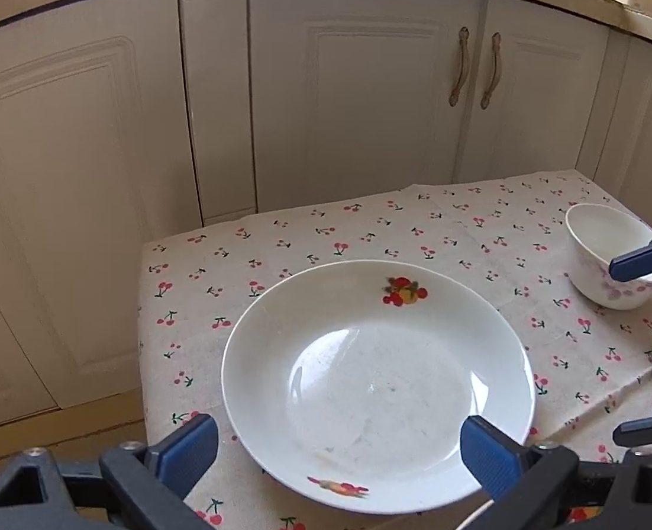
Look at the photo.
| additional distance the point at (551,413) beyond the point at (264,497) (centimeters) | 3.9 |
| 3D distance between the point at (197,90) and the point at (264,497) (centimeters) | 49.9 |
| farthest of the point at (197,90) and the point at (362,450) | point at (197,90) |
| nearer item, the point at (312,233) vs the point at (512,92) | point at (312,233) |
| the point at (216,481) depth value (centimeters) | 21.1 |
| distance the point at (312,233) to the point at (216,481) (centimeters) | 23.5 |
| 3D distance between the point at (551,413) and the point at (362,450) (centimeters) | 12.7 |
